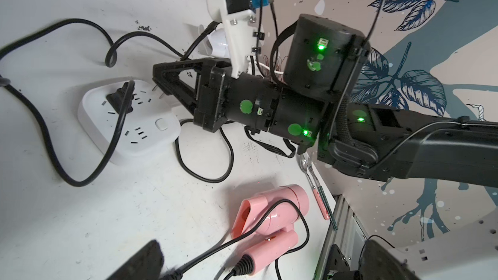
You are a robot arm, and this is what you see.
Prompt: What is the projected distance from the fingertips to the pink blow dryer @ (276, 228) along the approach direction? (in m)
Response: Around 0.173 metres forward.

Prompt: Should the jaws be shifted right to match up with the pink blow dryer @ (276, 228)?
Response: yes

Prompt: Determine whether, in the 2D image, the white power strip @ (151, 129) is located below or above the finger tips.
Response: The white power strip @ (151, 129) appears above the finger tips in the 2D image.

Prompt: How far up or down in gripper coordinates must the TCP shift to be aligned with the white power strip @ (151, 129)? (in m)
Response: Shift 0.027 metres down.

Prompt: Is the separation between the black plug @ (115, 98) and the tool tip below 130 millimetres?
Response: no

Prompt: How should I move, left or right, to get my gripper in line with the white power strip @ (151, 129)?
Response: Left, I think.

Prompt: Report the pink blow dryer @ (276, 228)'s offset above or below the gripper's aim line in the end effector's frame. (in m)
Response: Shift 0.194 metres down.

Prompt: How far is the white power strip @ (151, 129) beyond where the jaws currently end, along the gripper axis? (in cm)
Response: About 18.0 centimetres along the axis.

